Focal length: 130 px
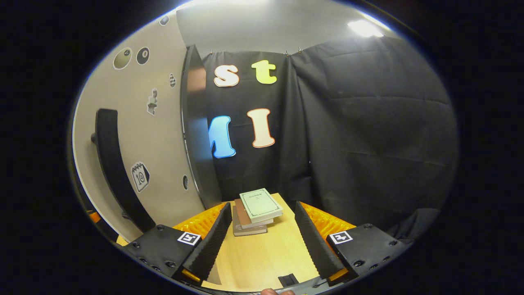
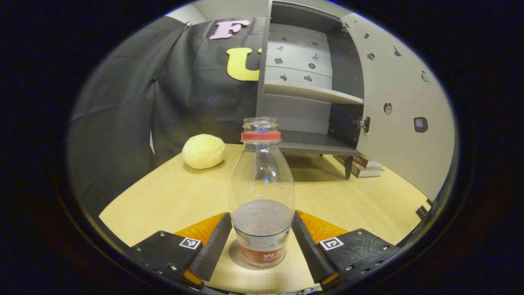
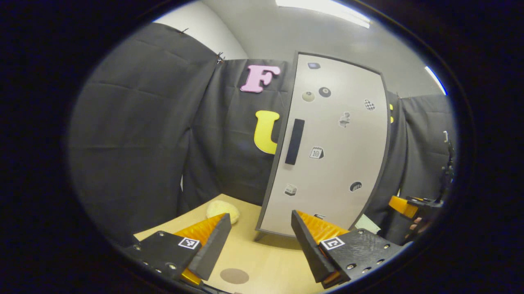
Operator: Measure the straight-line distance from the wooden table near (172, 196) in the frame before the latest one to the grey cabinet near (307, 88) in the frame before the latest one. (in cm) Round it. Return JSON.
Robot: {"result_cm": 51}
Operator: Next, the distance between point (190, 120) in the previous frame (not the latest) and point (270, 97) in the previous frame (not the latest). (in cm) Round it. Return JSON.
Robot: {"result_cm": 50}
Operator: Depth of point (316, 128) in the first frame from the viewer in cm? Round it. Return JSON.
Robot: {"result_cm": 74}
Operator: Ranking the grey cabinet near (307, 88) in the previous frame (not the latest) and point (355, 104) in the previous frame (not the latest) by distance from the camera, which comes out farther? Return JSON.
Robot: {"result": "point (355, 104) in the previous frame (not the latest)"}
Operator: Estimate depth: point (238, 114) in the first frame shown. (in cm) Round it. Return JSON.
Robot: {"result_cm": 79}
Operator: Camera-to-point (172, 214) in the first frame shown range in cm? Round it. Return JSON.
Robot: {"result_cm": 19}
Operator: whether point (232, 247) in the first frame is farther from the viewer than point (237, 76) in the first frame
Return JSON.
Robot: {"result": false}
